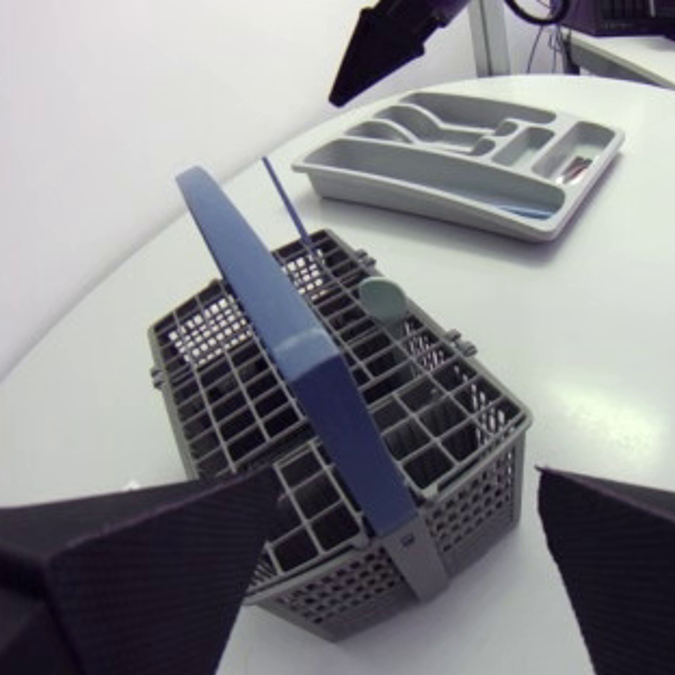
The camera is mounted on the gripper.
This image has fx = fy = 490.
I'd like to know which is nearer the camera: the basket or the blue handle.
The blue handle is closer to the camera.
How about the blue handle, does it exceed 3 cm across? (Y/N)
N
